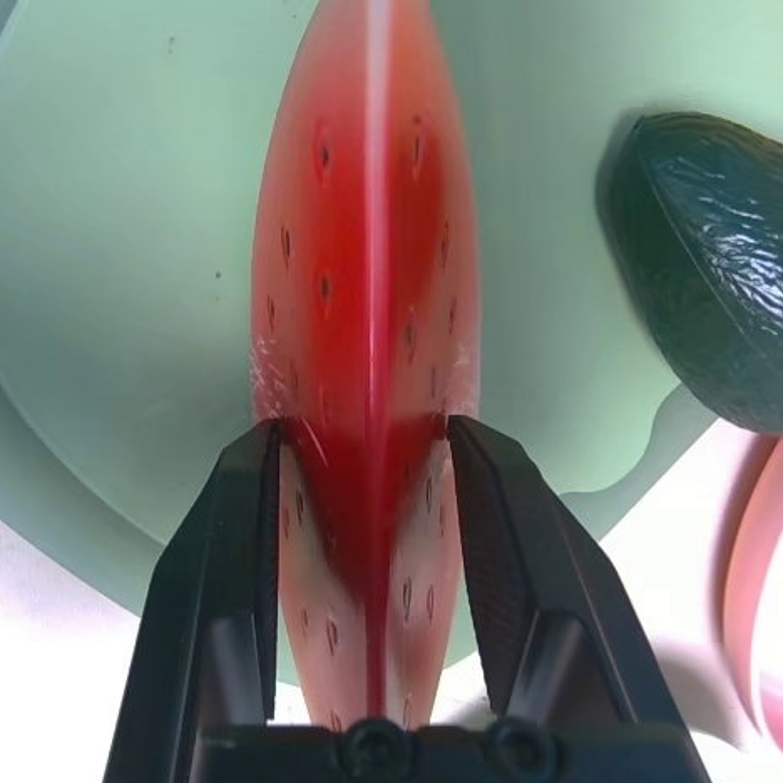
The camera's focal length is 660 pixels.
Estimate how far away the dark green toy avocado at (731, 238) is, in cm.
15.1
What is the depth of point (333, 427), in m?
0.105
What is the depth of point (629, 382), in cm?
17.9
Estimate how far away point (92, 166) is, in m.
0.118
